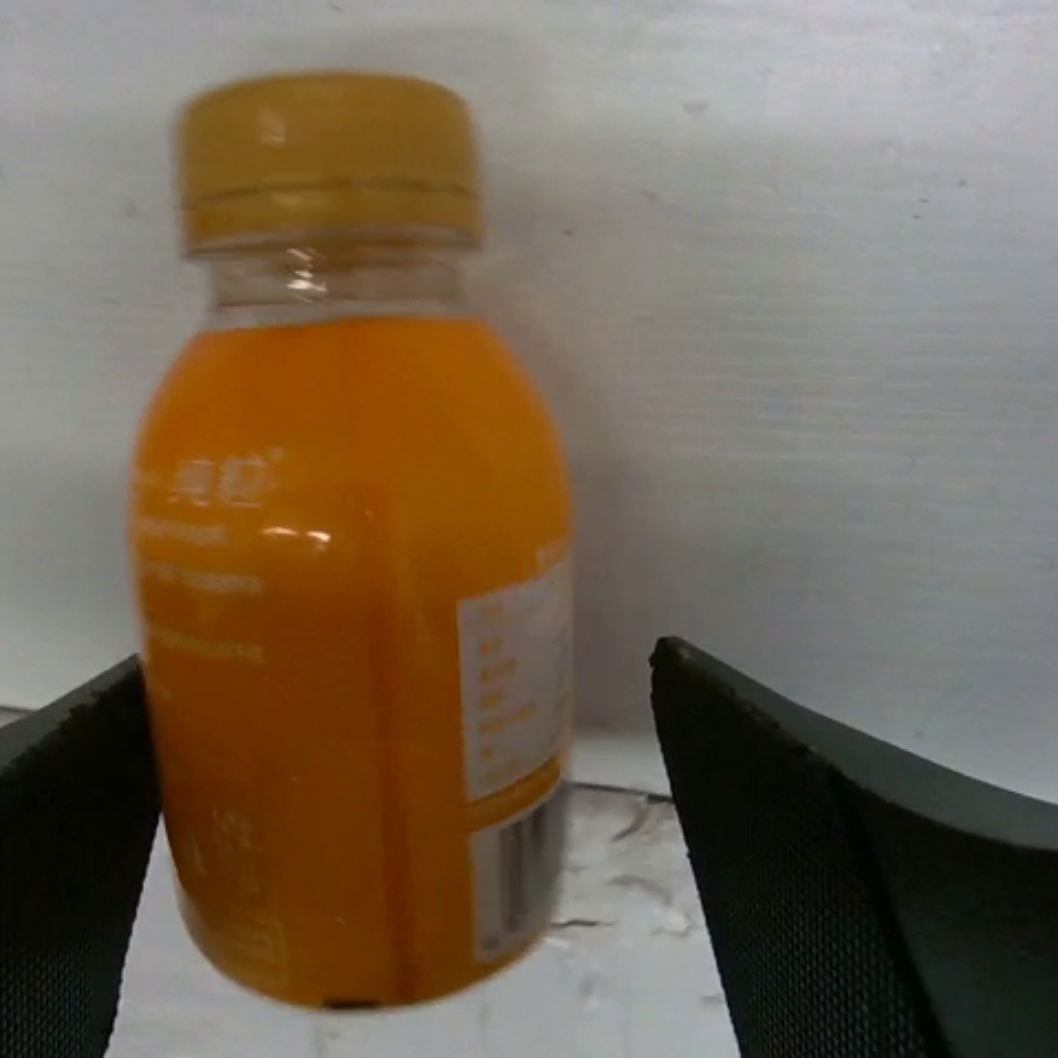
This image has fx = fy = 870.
> What's the grasp width for the labelled orange bottle?
Options: 53 mm | 5 mm | 25 mm | 12 mm
53 mm
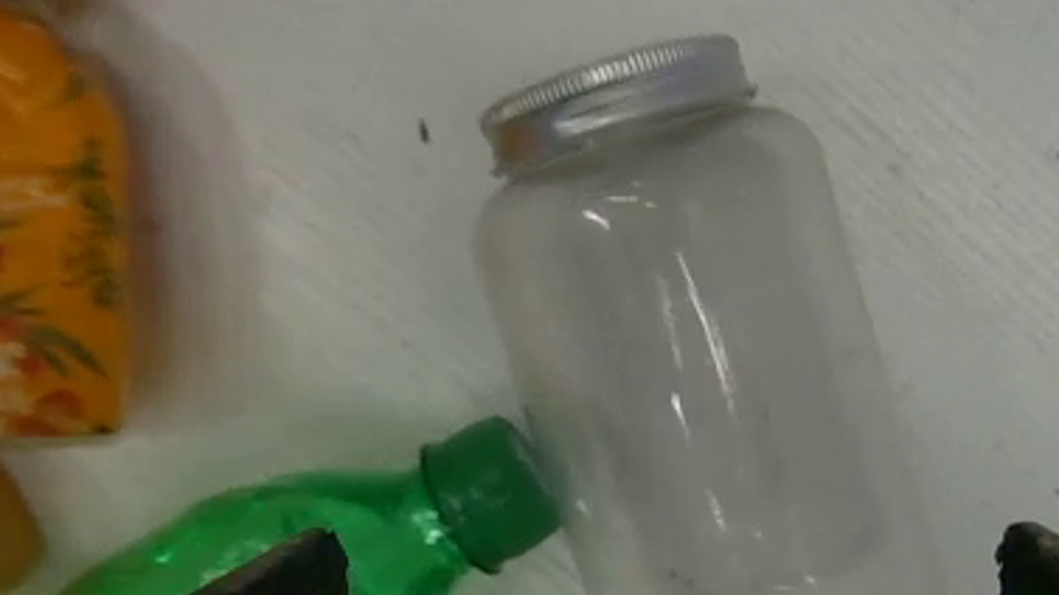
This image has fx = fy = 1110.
> What's the grasp width for the green cap? Give it in millimetres. No need to be exact.
22 mm
